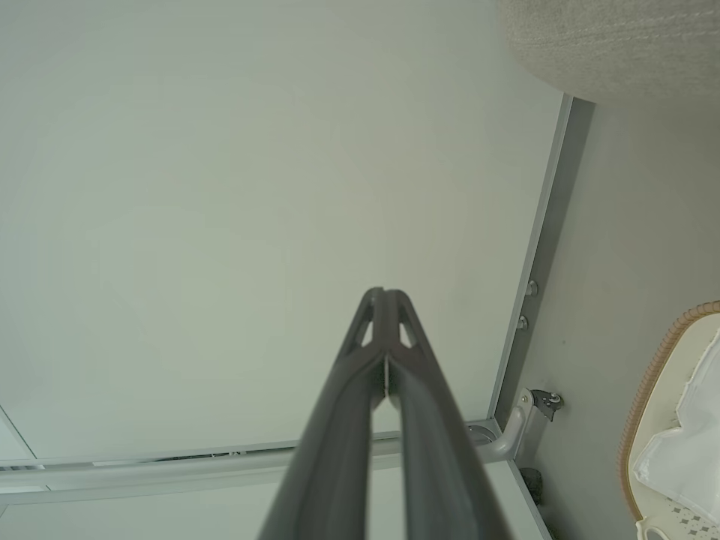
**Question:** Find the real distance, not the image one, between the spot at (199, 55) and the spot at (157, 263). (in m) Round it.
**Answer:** 0.37 m

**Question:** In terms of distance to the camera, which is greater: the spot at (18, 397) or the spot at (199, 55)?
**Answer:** the spot at (18, 397)

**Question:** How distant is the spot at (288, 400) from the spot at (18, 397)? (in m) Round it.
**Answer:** 0.62 m

